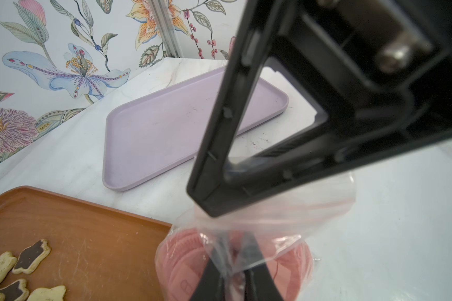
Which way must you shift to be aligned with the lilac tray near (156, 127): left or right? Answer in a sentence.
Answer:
In the photo, the lilac tray near (156, 127) is found to the left of the gripper.
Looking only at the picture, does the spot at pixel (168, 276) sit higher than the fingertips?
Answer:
No.
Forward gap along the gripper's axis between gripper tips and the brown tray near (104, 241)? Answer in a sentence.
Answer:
The axial distance from the jaws to the brown tray near (104, 241) is 5.9 cm.
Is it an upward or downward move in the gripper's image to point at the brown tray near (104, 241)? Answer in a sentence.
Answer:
To aim directly at the brown tray near (104, 241), the end effector must shift, in its own camera frame, down.
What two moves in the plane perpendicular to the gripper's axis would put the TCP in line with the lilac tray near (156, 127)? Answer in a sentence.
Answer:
The sideways and vertical offset from the gripper's axis to the lilac tray near (156, 127) is 14.3 cm to the left and 3.3 cm down.
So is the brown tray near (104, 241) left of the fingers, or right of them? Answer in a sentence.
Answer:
With the gripper as reference, the brown tray near (104, 241) sits to the left.
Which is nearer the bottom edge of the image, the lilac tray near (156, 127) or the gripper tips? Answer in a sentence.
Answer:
The gripper tips are nearer the bottom of the image than the lilac tray near (156, 127).
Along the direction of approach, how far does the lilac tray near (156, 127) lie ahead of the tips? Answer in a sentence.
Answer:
Counting only the direction the gripper points, the lilac tray near (156, 127) is ahead of the jaw tips by 22.8 cm.
